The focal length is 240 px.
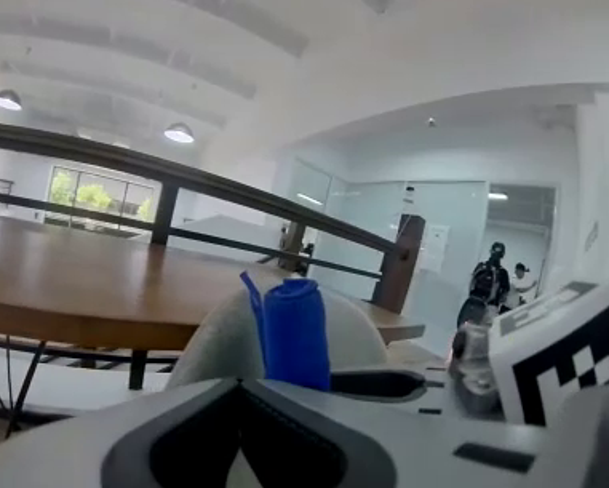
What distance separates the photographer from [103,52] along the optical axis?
8.604ft

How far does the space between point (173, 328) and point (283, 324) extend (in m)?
0.111

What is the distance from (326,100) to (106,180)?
245.81 inches

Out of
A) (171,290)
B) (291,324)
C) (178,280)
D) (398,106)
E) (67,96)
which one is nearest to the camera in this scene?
(291,324)

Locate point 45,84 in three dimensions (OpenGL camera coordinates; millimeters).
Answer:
(-5058, 3669, -2694)

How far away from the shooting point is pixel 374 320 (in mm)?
439

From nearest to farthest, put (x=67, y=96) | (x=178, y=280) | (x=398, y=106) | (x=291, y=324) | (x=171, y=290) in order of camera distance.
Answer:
(x=291, y=324) < (x=171, y=290) < (x=178, y=280) < (x=398, y=106) < (x=67, y=96)

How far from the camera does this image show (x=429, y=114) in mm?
1982

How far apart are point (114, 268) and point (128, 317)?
0.642 ft

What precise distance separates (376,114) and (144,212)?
6.522 m

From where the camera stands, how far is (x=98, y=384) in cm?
63.7

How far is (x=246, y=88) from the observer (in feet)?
13.754

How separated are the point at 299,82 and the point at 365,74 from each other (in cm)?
126.2

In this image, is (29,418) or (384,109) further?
(384,109)

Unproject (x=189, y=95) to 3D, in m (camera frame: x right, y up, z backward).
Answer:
(-2.150, 3.120, -4.144)

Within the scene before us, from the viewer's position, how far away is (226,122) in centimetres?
515.2

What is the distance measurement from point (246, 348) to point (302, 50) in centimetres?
427.8

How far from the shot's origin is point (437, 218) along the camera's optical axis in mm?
3596

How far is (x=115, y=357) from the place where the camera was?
672mm

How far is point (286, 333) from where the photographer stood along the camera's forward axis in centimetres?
13.8

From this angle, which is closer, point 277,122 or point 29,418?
point 29,418

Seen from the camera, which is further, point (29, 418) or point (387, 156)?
point (387, 156)

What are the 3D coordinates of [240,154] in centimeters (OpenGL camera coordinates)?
(-113.8, 171.7, -433.5)
